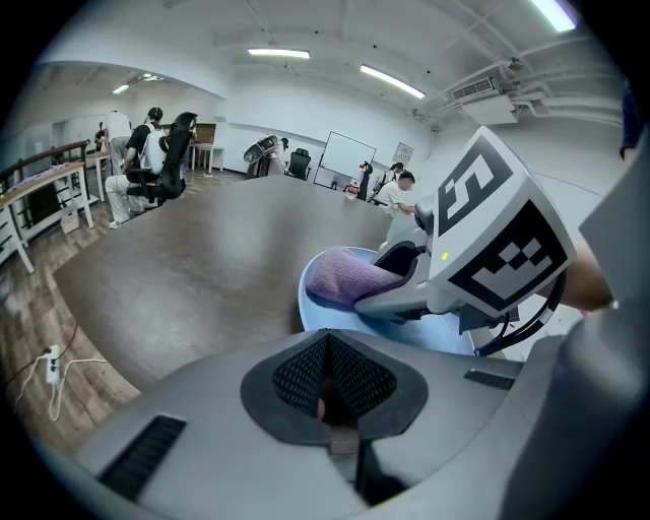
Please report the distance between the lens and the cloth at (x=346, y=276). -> About 15.9 cm from the camera.
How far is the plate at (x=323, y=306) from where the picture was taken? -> Roughly 16.8 cm.
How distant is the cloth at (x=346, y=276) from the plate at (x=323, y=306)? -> approx 4.3 cm
